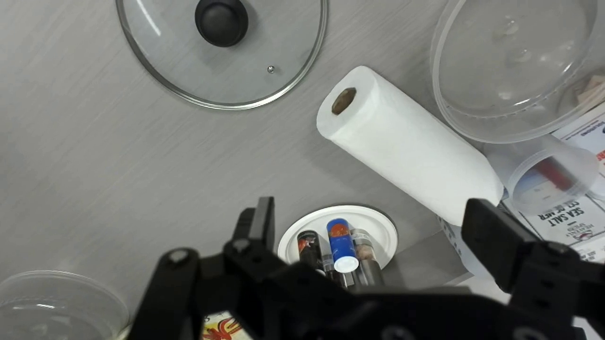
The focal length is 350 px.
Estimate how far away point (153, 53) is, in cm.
43.8
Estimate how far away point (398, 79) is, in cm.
49.1
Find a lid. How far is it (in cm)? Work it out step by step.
Pixel: (259, 45)
Opposite edges: (135, 55), (316, 55)
Size in pixels = 316 - 135 = 181 px
Real size ≈ 22.9 cm
Distance = focal length * real size / size in pixels = 350 * 22.9 / 181 = 44.3 cm
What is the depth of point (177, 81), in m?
0.46
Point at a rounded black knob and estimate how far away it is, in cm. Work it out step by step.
Pixel: (221, 14)
Opposite edges: (195, 23), (247, 23)
Size in pixels = 247 - 195 = 52 px
Real size ≈ 5.6 cm
Distance = focal length * real size / size in pixels = 350 * 5.6 / 52 = 37.7 cm
